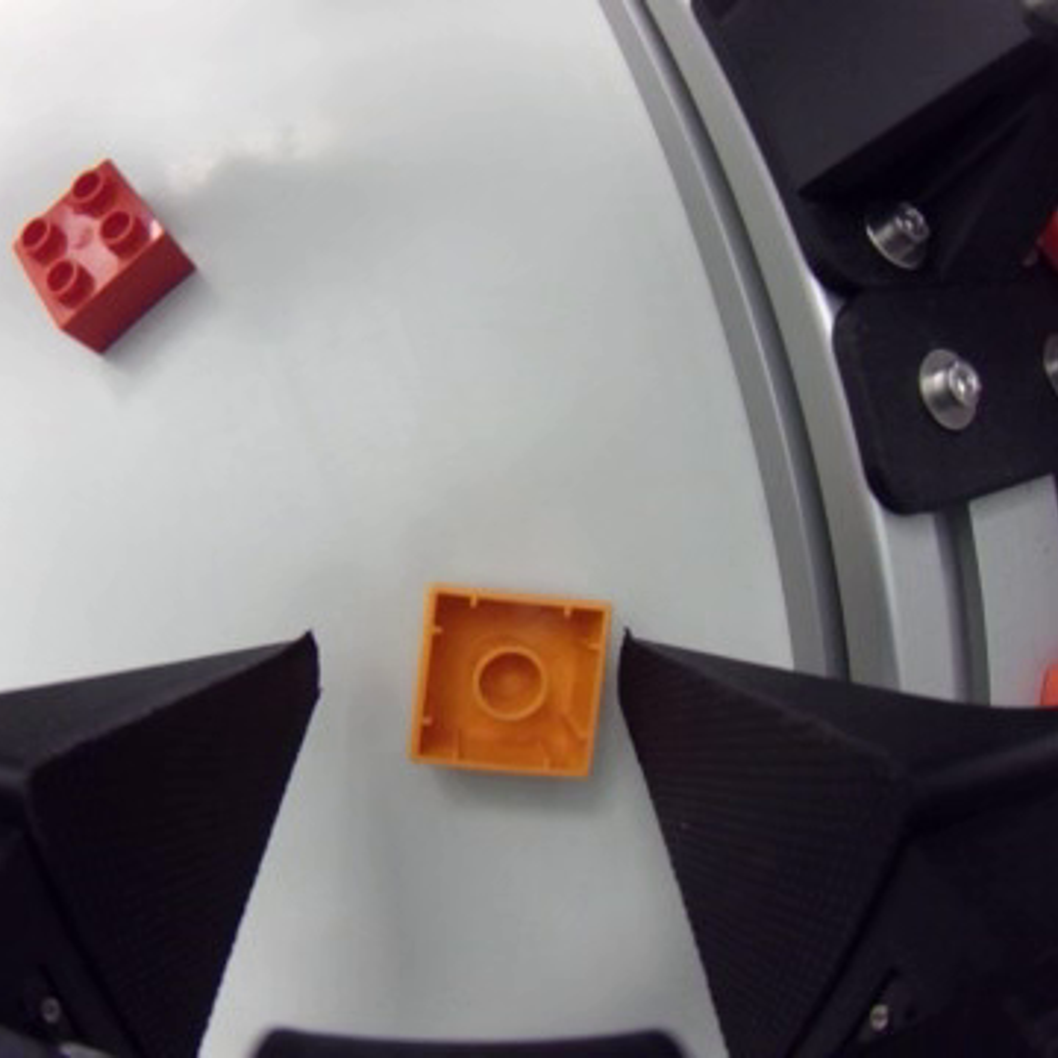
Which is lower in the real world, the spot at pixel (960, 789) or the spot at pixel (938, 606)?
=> the spot at pixel (938, 606)
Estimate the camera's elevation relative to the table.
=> 136 millimeters
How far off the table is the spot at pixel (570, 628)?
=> 19 millimeters
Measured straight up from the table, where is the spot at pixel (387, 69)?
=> 0 millimeters
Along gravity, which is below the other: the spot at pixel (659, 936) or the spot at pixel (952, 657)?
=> the spot at pixel (659, 936)
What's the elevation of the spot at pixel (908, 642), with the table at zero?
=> 38 millimeters
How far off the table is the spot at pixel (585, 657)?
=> 20 millimeters
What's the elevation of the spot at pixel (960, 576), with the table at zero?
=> 37 millimeters
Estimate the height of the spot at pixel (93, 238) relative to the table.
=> 17 millimeters
